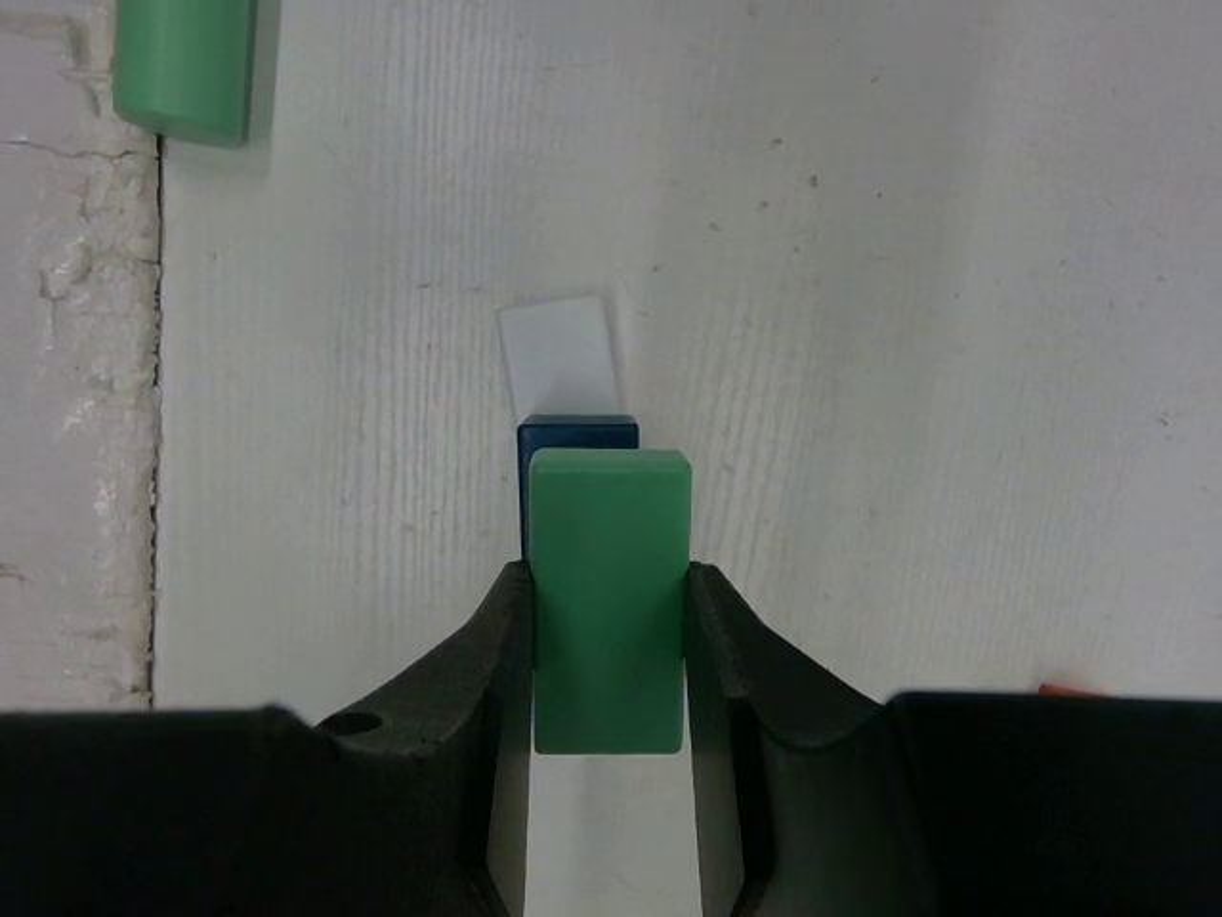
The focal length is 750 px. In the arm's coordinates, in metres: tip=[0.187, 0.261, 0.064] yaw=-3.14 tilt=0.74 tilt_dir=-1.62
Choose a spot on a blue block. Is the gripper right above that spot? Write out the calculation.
Blue block: at (545, 430)
Where the gripper would land: (619, 560)
Error right in the image ≈ -0.017 m
Error up in the image ≈ 0.023 m
Image right, in the arm's axes = (cos(yaw), sin(yaw)) = (cos(-3.14), sin(-3.14)) = (-1.000, -0.002)
Image up, in the arm's axes = (-sin(yaw), cos(yaw)) = (0.002, -1.000)
Move = error right × image right + error up × image up = -0.017 × (-1.000, -0.002) + 0.023 × (0.002, -1.000) = (0.017, -0.023) m
Target = tip + move = (0.187, 0.261) + (0.017, -0.023) = (0.204, 0.238) m
Distance to move = √(0.017² + (-0.023)²) = 0.029 m
Lined up (within 0.02 m)? 0.029 ≥ 0.02, so no
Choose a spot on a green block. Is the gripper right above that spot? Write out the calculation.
Green block: at (608, 507)
Where the gripper would land: (619, 560)
Error right in the image ≈ -0.003 m
Error up in the image ≈ 0.014 m
Image right, in the arm's axes = (cos(yaw), sin(yaw)) = (cos(-3.14), sin(-3.14)) = (-1.000, -0.002)
Image up, in the arm's axes = (-sin(yaw), cos(yaw)) = (0.002, -1.000)
Move = error right × image right + error up × image up = -0.003 × (-1.000, -0.002) + 0.014 × (0.002, -1.000) = (0.003, -0.014) m
Target = tip + move = (0.187, 0.261) + (0.003, -0.014) = (0.190, 0.247) m
Distance to move = √(0.003² + (-0.014)²) = 0.014 m
Lined up (within 0.02 m)? 0.014 < 0.02, so yes
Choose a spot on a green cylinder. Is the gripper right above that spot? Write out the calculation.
Green cylinder: at (184, 52)
Where the gripper would land: (619, 560)
Error right in the image ≈ -0.105 m
Error up in the image ≈ 0.115 m
Image right, in the arm's axes = (cos(yaw), sin(yaw)) = (cos(-3.14), sin(-3.14)) = (-1.000, -0.002)
Image up, in the arm's axes = (-sin(yaw), cos(yaw)) = (0.002, -1.000)
Move = error right × image right + error up × image up = -0.105 × (-1.000, -0.002) + 0.115 × (0.002, -1.000) = (0.105, -0.115) m
Target = tip + move = (0.187, 0.261) + (0.105, -0.115) = (0.292, 0.146) m
Distance to move = √(0.105² + (-0.115)²) = 0.156 m
Lined up (within 0.02 m)? 0.156 ≥ 0.02, so no
